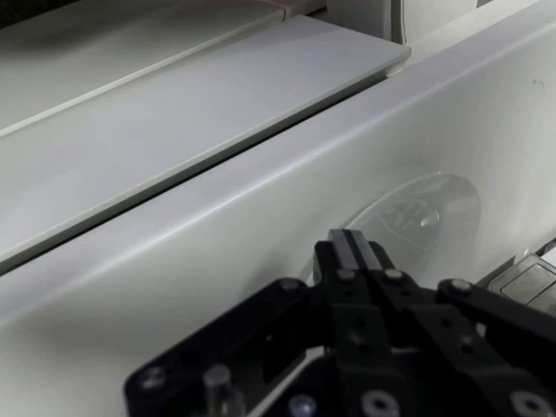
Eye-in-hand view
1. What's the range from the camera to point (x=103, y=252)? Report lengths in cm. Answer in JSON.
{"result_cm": 20.0}
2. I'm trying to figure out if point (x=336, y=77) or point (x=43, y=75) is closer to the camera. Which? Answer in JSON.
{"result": "point (x=336, y=77)"}
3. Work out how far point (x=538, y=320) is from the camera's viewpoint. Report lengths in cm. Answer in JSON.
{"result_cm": 10.7}
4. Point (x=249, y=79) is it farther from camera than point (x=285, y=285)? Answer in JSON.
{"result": true}
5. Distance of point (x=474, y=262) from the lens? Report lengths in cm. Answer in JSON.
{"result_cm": 42.8}
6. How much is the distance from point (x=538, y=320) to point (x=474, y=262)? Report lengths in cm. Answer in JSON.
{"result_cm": 35.2}
